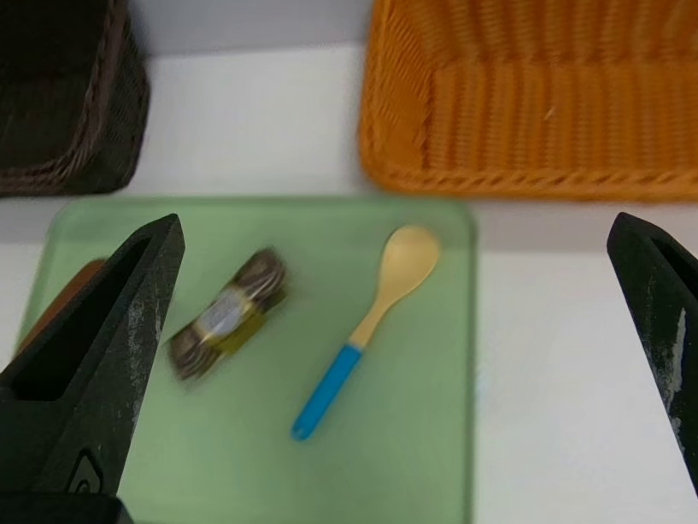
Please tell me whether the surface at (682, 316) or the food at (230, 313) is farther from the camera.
The food at (230, 313).

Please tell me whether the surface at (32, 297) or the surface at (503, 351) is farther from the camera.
The surface at (32, 297).

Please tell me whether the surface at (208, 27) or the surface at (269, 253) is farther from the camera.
The surface at (208, 27).

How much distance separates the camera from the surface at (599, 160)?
42.7 centimeters.

